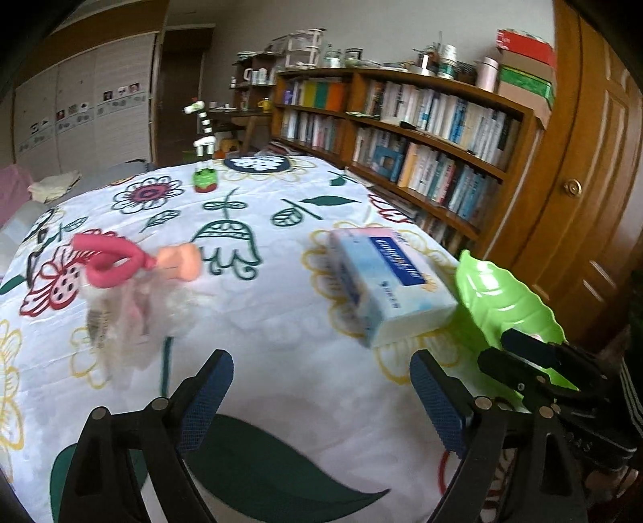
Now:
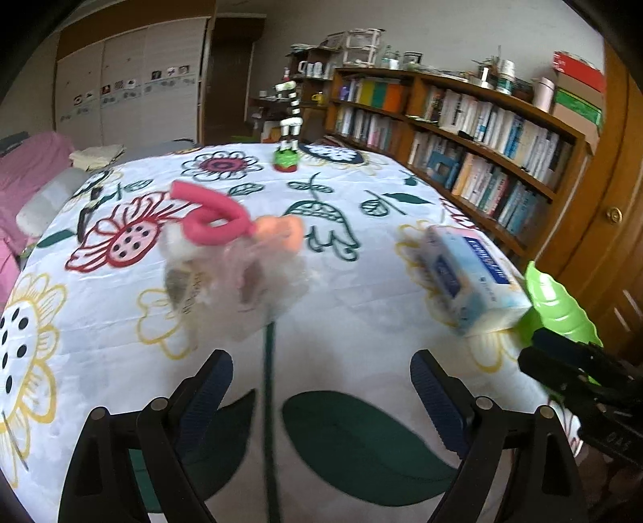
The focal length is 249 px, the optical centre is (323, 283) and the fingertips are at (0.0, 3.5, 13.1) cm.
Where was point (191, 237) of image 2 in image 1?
[93, 282]
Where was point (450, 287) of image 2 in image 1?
[352, 294]
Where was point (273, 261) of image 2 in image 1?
[159, 295]
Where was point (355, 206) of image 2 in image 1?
[266, 218]
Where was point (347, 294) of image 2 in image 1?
[240, 315]
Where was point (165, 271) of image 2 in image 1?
[87, 311]
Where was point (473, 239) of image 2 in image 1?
[383, 238]
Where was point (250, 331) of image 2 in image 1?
[151, 360]
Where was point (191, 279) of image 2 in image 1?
[102, 317]
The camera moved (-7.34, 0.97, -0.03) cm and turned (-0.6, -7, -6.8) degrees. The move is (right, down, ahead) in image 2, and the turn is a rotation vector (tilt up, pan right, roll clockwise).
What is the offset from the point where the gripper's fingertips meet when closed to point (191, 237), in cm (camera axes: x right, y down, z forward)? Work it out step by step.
Same point in image 1: (93, 282)
Lens distortion: too large to triangulate
Depth by eye ≈ 15.6 cm
Right of the camera ≈ -9.3 cm
Down from the camera ≈ -3.2 cm
From the fingertips = (right, down, depth) - fingertips = (-9.3, -3.2, 15.6) - (0.0, 3.5, 13.1) = (-9.3, -6.7, 2.5) cm
Between the fingers? no
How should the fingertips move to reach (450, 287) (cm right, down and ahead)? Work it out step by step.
Same point in image 1: (352, 294)
Lens distortion: too large to triangulate
Depth by eye ≈ 22.7 cm
Right of the camera ≈ 12.8 cm
Down from the camera ≈ 0.3 cm
From the fingertips = (right, down, depth) - fingertips = (12.8, 0.3, 22.7) - (0.0, 3.5, 13.1) = (12.8, -3.2, 9.6) cm
Between the fingers? no
